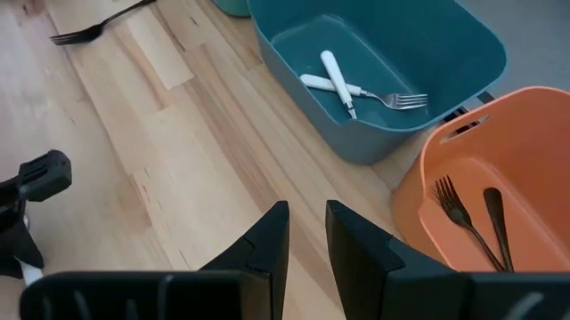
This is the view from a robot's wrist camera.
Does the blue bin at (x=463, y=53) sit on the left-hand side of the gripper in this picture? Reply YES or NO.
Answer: NO
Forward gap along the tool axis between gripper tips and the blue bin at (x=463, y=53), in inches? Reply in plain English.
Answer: 9.9 inches or so.
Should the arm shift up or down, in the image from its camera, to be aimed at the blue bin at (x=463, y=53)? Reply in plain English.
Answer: Up, in the camera frame.
